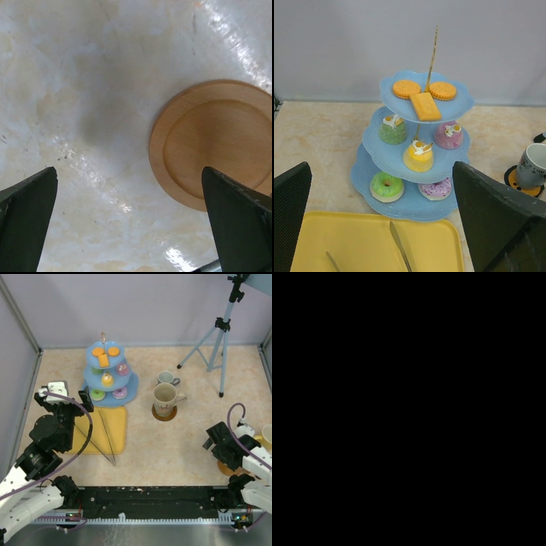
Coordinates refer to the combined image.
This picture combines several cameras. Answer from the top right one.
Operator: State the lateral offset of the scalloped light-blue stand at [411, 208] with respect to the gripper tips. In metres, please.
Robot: right 0.059
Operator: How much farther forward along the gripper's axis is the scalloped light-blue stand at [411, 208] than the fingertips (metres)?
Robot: 0.122
